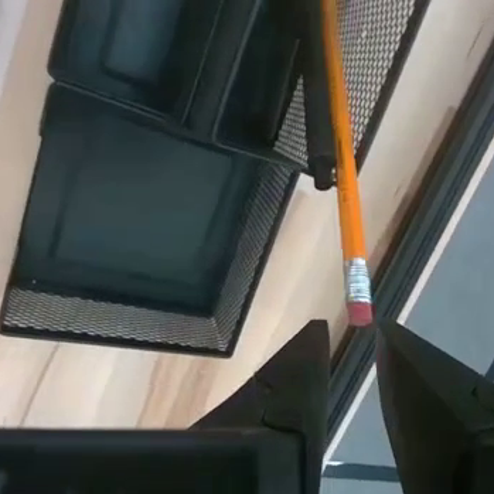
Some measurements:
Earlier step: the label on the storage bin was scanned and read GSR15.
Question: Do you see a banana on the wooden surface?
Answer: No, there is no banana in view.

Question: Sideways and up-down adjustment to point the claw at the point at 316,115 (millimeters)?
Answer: 8 millimetres left and 45 millimetres up

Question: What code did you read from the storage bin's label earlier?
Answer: It was GSR15.

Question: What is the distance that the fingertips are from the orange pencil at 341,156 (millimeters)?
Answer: 68 millimetres

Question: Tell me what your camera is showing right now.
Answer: A gripper's dark jaws are near the eraser end of an orange pencil that sticks out over a black mesh organizer on a light wooden surface.

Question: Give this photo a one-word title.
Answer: Pencil

